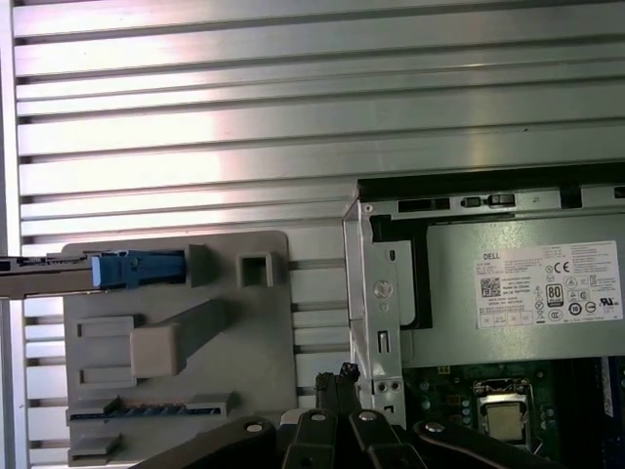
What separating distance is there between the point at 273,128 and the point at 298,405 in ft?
0.865

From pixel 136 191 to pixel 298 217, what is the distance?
0.161 meters

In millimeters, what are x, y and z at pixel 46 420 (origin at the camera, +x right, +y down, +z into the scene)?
(-258, 176, 369)

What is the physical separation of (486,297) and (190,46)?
349 mm

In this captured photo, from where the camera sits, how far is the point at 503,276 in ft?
0.677

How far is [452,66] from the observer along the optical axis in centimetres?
36.8

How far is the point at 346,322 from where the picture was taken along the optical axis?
0.365 m

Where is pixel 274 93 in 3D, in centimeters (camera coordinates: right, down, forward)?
(-3.6, -14.0, 37.2)

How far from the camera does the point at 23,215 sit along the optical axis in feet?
1.240

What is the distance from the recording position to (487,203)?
19.8cm

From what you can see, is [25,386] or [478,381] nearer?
[478,381]

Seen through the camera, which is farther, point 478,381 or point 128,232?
point 128,232

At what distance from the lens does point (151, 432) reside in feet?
1.178

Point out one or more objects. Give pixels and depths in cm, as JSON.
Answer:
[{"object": "disk", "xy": [44, 277], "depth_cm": 21.9}]

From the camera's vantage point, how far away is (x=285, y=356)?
361 millimetres

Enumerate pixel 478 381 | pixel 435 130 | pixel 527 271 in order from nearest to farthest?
1. pixel 527 271
2. pixel 478 381
3. pixel 435 130

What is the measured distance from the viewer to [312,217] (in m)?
0.369

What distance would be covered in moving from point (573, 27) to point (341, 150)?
252mm
